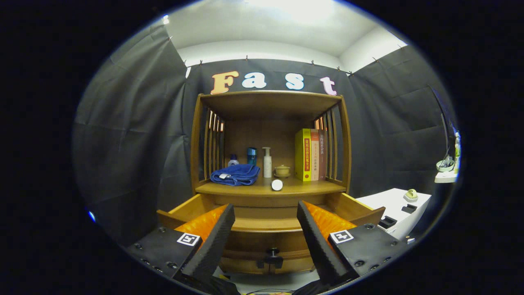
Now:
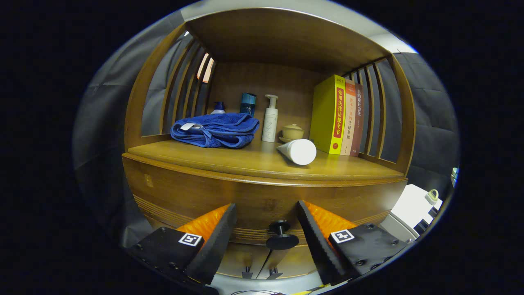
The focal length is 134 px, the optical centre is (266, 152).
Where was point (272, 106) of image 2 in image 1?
[267, 155]
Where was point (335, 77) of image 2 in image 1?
[303, 130]
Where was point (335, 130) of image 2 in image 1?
[305, 167]
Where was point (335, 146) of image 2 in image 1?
[306, 176]
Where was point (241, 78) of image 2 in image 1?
[244, 134]
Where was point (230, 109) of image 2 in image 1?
[241, 158]
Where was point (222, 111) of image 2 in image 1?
[236, 161]
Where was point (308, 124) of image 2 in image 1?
[293, 161]
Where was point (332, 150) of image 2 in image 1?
[305, 179]
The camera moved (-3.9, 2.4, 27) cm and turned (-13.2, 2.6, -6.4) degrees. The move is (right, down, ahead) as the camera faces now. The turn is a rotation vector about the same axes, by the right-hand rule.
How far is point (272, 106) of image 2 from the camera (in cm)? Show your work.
Same point in image 1: (267, 155)
Lens distortion: too large to triangulate
Depth by eye ≈ 44.7 cm
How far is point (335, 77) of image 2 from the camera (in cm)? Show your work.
Same point in image 1: (303, 130)
Lens distortion: too large to triangulate
Depth by eye ≈ 29.6 cm
